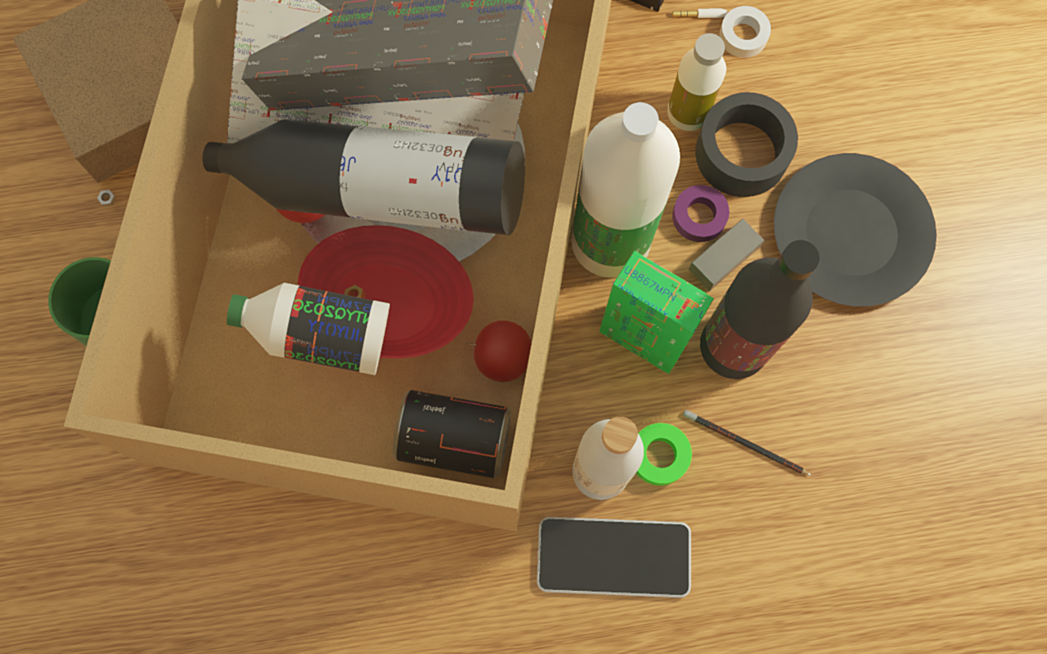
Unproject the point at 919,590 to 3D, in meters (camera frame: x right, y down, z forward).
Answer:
(0.407, 0.271, 1.192)

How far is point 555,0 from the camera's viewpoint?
4.293ft

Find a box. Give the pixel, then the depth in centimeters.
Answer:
(102, 76), 125.7 centimeters

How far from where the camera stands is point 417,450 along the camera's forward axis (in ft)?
3.80

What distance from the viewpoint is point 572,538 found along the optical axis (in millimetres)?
1195

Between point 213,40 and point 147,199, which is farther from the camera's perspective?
point 213,40

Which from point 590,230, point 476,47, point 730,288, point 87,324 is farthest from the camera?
point 87,324

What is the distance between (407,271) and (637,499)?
0.34 metres

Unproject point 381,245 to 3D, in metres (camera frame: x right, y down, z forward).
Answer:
(-0.153, -0.088, 1.249)

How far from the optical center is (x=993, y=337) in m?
1.26

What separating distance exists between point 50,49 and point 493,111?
503 mm

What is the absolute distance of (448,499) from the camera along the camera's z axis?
1.02 m

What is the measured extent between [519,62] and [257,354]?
455 mm

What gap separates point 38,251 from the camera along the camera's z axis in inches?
50.34

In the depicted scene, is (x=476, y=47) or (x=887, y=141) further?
(x=887, y=141)

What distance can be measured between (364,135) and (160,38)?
1.113 feet

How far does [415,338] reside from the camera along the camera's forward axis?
1.19m

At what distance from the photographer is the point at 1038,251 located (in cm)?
128.9
